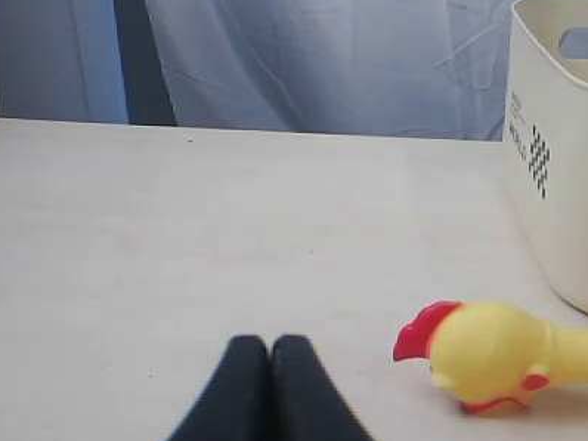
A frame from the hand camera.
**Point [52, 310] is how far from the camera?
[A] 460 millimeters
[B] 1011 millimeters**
[A]

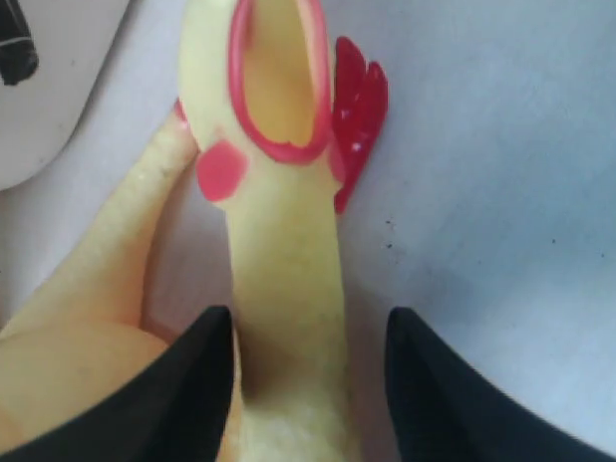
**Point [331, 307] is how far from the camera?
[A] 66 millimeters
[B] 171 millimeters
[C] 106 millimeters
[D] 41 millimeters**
[C]

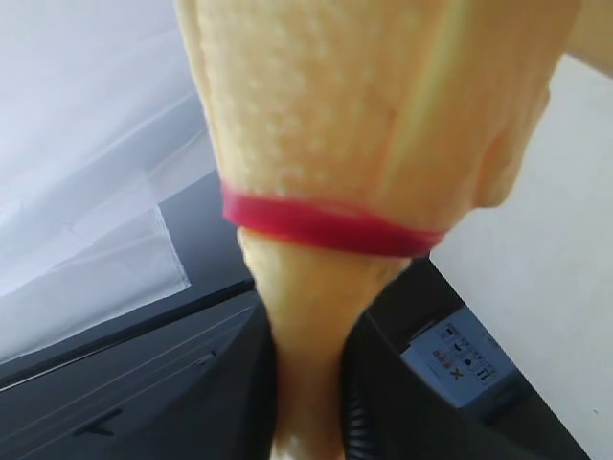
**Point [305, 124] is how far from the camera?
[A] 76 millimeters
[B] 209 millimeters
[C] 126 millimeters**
[A]

